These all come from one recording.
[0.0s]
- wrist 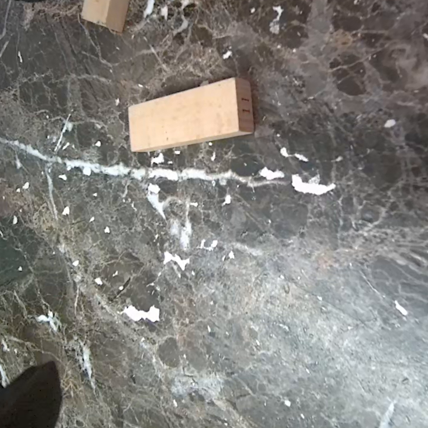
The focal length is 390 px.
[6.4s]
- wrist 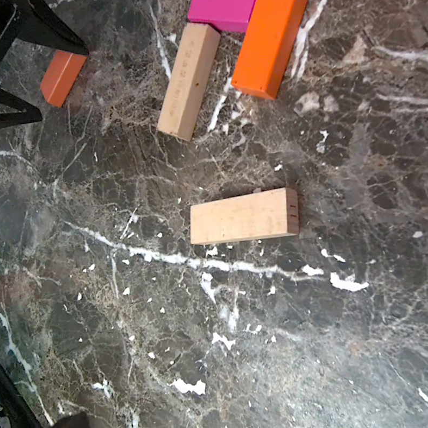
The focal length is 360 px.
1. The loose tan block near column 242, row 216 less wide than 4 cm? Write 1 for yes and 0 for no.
1
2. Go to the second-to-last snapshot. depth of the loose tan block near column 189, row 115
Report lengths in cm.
20 cm
